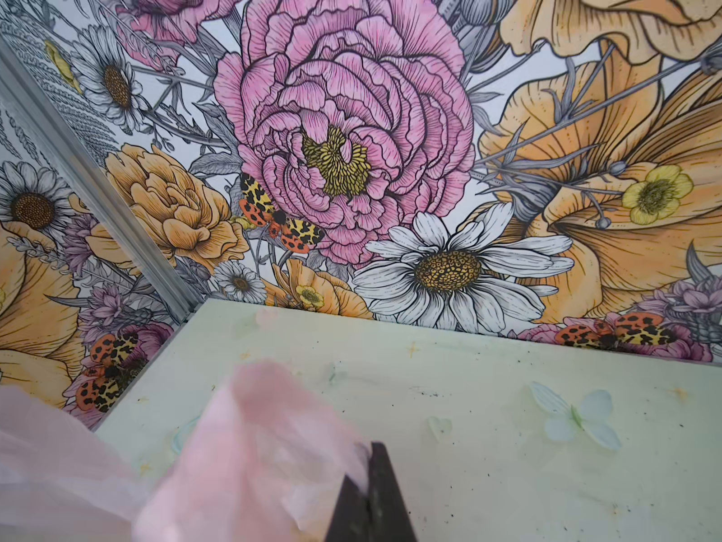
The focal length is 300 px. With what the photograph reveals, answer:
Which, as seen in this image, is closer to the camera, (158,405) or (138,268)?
(158,405)

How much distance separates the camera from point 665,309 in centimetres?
41.2

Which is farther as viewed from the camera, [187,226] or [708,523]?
[187,226]

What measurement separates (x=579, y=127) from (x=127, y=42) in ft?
1.814

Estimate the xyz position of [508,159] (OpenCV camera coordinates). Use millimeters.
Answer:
(173, -120, 358)

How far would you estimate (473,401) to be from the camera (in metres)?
0.451

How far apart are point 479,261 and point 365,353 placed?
0.251 meters

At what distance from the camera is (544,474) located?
0.368 m

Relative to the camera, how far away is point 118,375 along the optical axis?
640 millimetres

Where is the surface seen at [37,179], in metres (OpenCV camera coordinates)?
(-0.535, -0.142, 0.525)

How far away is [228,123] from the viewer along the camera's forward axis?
0.443 metres

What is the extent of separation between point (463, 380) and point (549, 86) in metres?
0.379

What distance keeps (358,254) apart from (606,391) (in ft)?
1.371

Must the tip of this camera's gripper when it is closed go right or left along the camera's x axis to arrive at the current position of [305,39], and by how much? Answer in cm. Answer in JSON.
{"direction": "left", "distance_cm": 6.2}

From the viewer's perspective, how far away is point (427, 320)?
1.874 ft

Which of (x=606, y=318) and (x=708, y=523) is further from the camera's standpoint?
(x=606, y=318)

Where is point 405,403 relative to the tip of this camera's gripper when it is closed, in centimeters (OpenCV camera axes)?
(7.0, 14.2, 37.8)

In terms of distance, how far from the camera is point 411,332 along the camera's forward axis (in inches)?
22.24

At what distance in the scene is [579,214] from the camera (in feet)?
1.213

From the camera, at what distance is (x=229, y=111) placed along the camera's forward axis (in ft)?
1.420

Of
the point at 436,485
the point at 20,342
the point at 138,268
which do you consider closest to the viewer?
the point at 436,485

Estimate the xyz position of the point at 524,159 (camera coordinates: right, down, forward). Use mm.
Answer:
(189, -119, 352)

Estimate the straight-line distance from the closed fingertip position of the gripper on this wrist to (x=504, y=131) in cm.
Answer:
35.8

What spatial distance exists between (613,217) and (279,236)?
488 millimetres

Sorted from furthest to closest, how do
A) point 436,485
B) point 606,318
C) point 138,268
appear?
point 138,268, point 606,318, point 436,485

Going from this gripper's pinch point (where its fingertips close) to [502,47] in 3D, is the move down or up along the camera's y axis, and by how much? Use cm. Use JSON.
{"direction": "up", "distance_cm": 25.6}

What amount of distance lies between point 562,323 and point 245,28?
582mm
